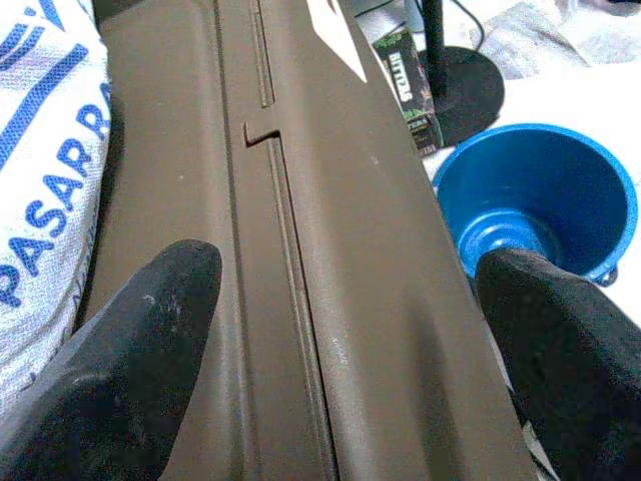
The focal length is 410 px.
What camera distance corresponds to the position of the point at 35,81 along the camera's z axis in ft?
0.490

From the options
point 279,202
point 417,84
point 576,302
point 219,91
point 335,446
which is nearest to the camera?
point 576,302

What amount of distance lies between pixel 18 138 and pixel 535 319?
6.71 inches

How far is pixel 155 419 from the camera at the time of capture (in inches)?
2.64

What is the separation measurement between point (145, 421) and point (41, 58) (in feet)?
0.495

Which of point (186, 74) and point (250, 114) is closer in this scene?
point (250, 114)

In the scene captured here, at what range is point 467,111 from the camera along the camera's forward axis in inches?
35.35

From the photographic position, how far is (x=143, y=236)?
16.3 cm

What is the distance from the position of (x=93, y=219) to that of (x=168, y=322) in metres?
0.125

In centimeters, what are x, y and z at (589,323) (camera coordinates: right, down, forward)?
(4.2, 1.3, 6.4)

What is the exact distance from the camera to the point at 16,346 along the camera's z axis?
5.35 inches

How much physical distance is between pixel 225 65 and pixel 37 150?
0.081m

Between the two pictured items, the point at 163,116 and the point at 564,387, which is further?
the point at 163,116

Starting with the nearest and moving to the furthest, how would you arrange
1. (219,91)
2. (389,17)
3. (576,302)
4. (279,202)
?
(576,302) < (279,202) < (219,91) < (389,17)

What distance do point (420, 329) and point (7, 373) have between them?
0.141 meters

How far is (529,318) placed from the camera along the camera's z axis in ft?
0.259

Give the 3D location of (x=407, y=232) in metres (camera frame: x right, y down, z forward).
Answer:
(0.038, -0.004, 0.186)

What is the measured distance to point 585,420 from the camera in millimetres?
64

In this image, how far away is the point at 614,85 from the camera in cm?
83.8

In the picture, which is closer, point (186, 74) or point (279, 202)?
point (279, 202)

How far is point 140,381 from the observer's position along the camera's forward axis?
0.061 m

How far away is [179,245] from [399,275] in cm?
8.9

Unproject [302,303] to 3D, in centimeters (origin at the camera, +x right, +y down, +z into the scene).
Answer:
(-0.6, 1.7, 11.5)
